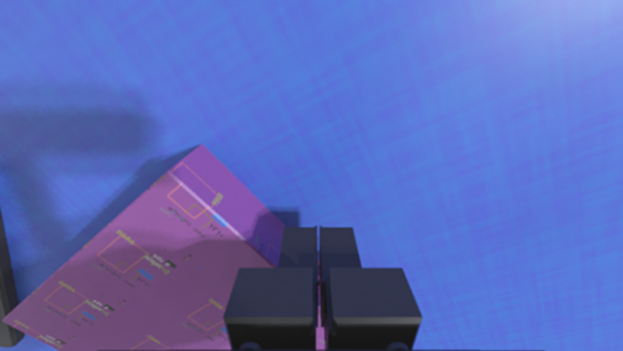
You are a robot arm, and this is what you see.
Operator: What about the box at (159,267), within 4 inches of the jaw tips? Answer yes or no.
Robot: Yes
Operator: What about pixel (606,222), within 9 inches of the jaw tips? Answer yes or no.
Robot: Yes
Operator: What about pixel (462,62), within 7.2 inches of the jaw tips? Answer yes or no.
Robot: Yes
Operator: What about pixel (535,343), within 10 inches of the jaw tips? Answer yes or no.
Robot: Yes
